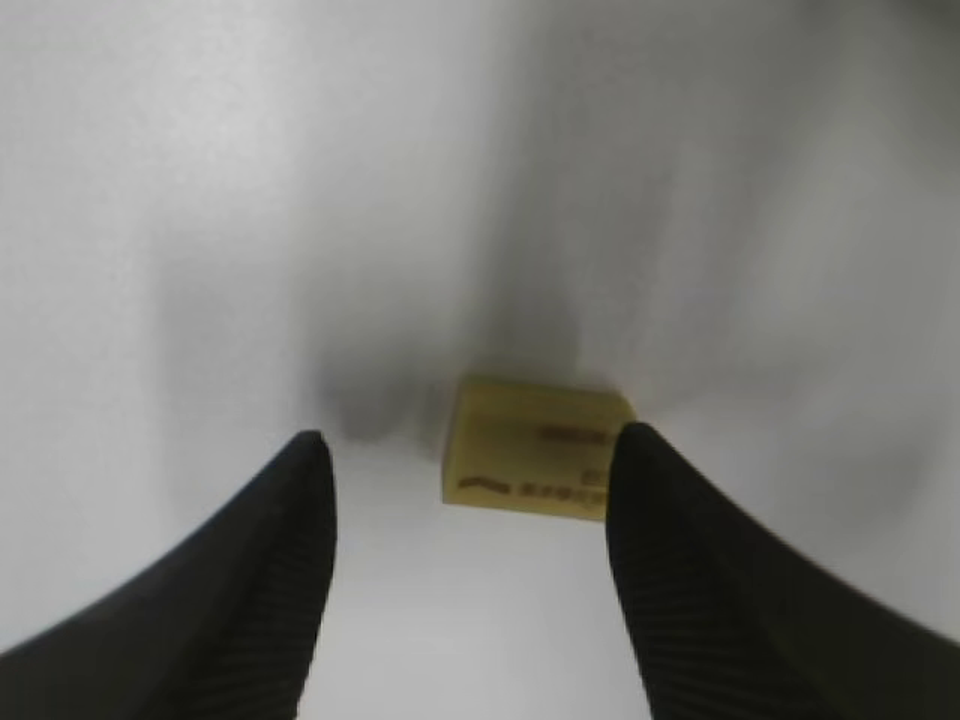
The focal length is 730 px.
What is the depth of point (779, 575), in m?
0.08
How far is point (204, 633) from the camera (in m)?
0.07
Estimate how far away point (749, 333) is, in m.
0.13
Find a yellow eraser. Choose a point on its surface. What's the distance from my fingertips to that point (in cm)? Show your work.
Where the fingertips would meet: at (476, 487), depth ~ 12.1 cm
Yellow eraser: at (531, 446), depth ~ 12.5 cm
Ahead = object depth - fingertip depth = 12.5 - 12.1 = 0.4 cm
Right of the fingertips ~ 0.9 cm
Down from the fingertips ~ -0.6 cm
Total distance = sqrt(ahead**2 + right**2 + down**2) = sqrt(0.4**2 + 0.9**2 + (-0.6)**2) = 1.2 cm
